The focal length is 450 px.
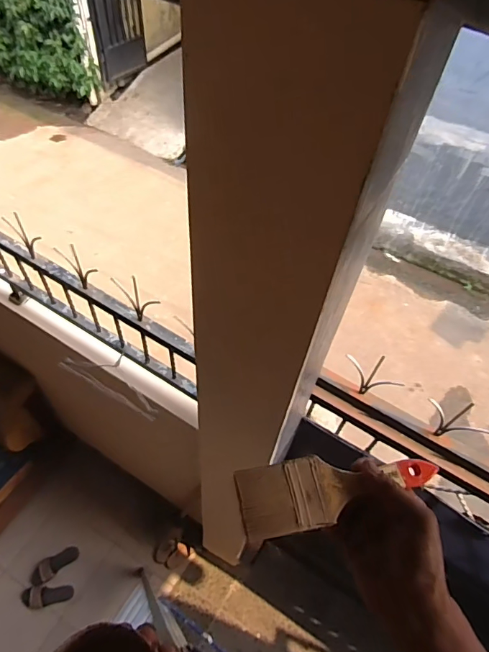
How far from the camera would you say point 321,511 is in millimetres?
402

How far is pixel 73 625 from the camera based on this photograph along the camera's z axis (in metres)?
1.997

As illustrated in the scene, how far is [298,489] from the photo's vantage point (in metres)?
0.408

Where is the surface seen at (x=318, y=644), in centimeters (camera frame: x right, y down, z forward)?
(33.7, 145.6, 204.7)

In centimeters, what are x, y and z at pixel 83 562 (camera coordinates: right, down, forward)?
(-78.7, 115.1, 218.0)

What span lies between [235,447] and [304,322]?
0.534 meters

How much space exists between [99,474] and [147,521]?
349mm

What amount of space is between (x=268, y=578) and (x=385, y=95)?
92.89 inches

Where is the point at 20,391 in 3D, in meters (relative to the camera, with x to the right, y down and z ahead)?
(-1.035, 0.301, 2.067)

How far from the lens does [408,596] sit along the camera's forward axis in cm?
38.0

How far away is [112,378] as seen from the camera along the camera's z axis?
141.7 centimetres

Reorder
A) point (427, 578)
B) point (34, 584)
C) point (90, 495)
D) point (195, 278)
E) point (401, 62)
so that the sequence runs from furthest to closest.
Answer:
point (90, 495)
point (34, 584)
point (195, 278)
point (427, 578)
point (401, 62)

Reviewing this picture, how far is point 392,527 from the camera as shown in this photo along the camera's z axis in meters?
0.399

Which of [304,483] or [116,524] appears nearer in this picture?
[304,483]

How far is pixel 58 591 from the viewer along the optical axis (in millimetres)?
2096

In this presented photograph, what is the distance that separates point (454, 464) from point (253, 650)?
1.529 m

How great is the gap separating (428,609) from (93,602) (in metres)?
2.175

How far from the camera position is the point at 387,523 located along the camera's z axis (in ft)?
1.319

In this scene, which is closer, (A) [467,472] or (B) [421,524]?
(B) [421,524]

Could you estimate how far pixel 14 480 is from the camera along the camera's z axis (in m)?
2.249

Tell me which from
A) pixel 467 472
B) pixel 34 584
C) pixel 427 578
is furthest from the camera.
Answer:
pixel 34 584

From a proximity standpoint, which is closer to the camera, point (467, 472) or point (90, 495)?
point (467, 472)

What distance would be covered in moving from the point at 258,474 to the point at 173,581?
2.135m
